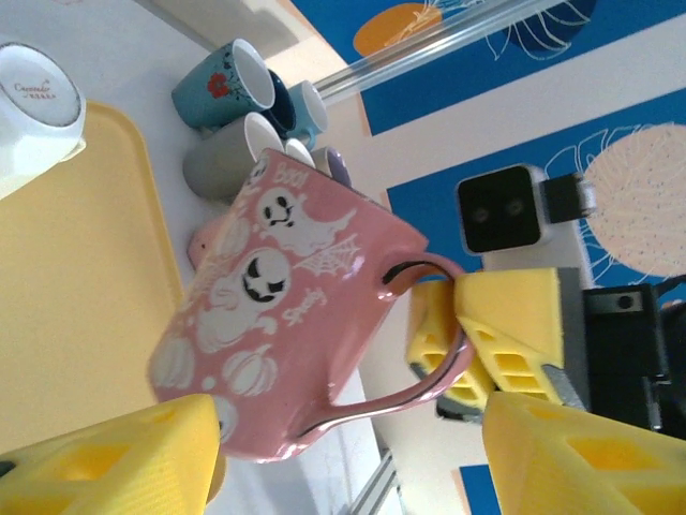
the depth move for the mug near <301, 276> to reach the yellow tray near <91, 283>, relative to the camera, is farther
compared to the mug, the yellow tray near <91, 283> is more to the left in this shot.
